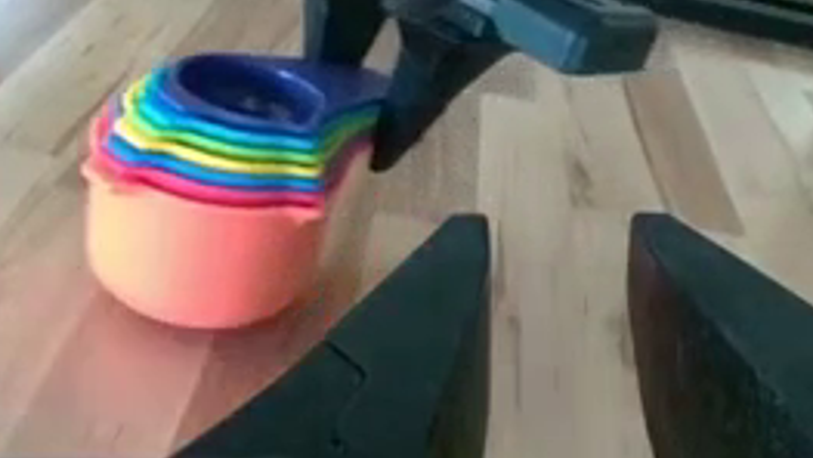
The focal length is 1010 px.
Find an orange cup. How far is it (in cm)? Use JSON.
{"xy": [208, 264], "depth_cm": 31.4}
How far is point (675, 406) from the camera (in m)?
0.088
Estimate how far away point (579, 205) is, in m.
0.474
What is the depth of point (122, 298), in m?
0.330
